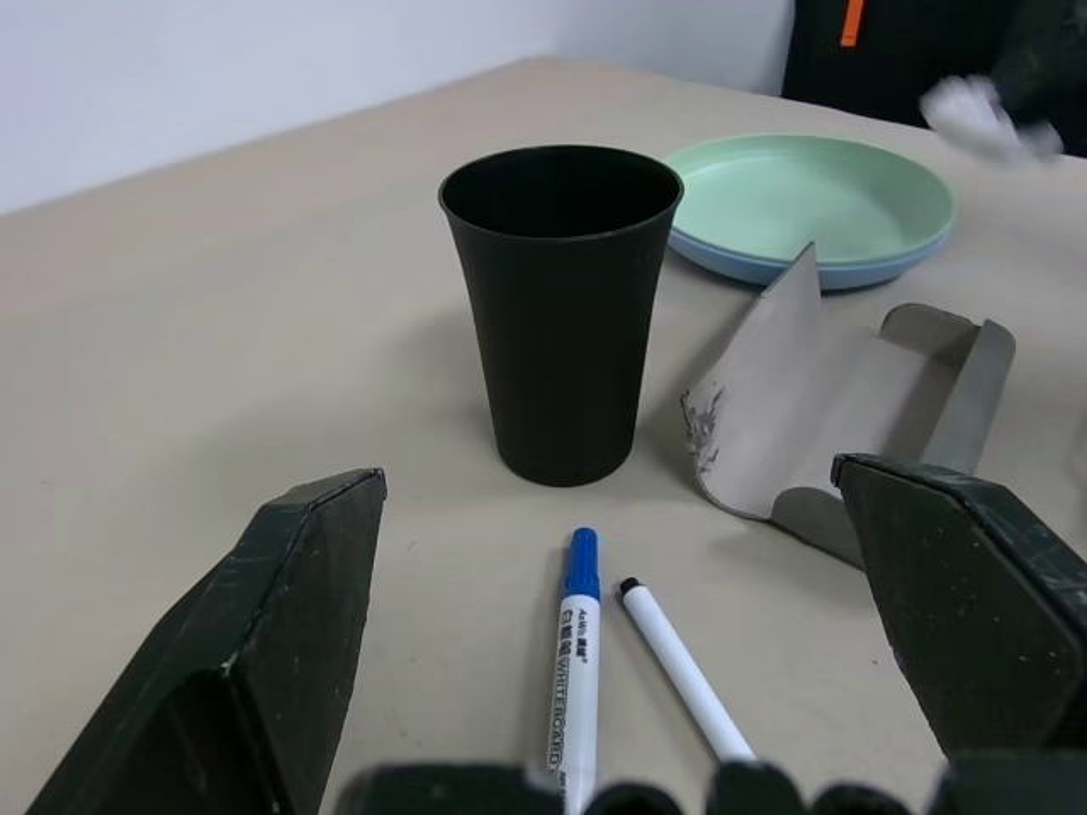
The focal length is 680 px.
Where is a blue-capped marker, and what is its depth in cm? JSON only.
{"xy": [571, 742], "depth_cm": 17.8}
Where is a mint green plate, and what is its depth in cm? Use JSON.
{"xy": [765, 196], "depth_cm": 46.8}
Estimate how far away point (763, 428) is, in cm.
28.1
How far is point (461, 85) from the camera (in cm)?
75.5
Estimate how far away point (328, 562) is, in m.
0.078
